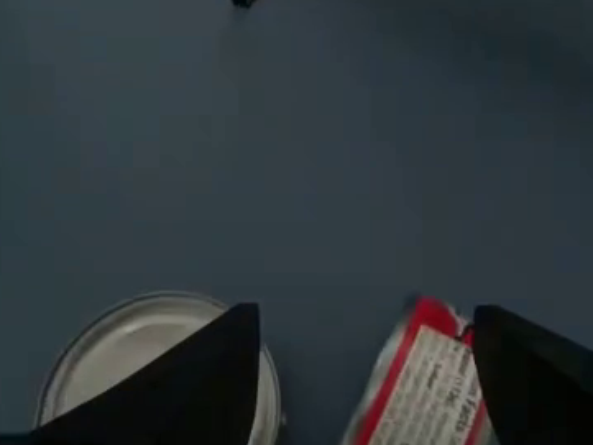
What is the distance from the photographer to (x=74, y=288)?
0.253m

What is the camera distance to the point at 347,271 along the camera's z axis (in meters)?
0.251

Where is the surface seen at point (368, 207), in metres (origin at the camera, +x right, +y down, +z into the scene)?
(0.036, -0.007, 0.266)

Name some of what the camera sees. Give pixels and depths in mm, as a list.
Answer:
- flat silver-lidded tin (132, 347): 202 mm
- red-labelled tin (413, 412): 134 mm

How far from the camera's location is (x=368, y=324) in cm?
23.9

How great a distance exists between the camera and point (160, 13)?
33.1cm

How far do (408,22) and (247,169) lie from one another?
0.456ft

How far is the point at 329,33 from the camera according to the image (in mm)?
319

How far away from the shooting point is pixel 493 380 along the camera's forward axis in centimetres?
9.3

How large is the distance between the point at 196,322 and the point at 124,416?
0.146m

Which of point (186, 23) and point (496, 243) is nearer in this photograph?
point (496, 243)

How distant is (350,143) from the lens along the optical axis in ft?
0.931

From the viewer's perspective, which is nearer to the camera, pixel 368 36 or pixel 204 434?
pixel 204 434

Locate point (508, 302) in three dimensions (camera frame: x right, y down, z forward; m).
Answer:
(0.097, 0.037, 0.241)

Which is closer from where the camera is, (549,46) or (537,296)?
(537,296)

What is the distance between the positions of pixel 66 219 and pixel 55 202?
12 mm

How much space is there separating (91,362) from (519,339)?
0.164 meters

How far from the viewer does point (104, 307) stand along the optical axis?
0.248 m
